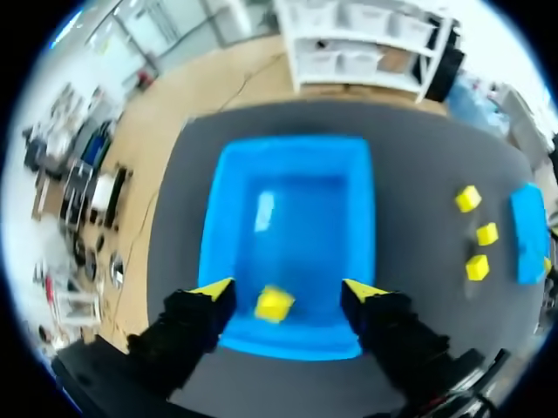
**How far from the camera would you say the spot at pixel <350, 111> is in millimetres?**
278 millimetres

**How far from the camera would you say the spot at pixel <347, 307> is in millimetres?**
91 millimetres

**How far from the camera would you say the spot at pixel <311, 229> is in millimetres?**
235 millimetres

